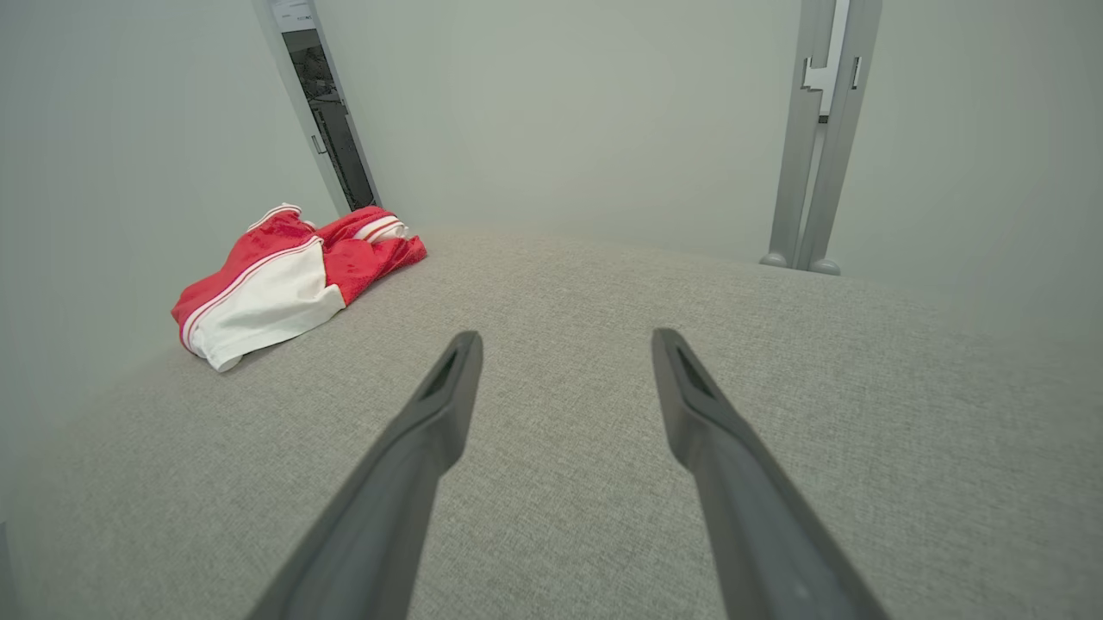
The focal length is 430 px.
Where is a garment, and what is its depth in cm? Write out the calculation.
Pixel: (276, 283)
Endpoints: (180, 342), (385, 210)
Size in pixels = √((385 − 180)² + (342 − 210)²) = 244 px
Physical size ≈ 22.6 cm
Distance = focal length × physical size ÷ size in pixels = 430 × 22.6 ÷ 244 = 39.8 cm
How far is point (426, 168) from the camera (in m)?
0.977
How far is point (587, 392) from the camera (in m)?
0.253
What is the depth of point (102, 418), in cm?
32.6
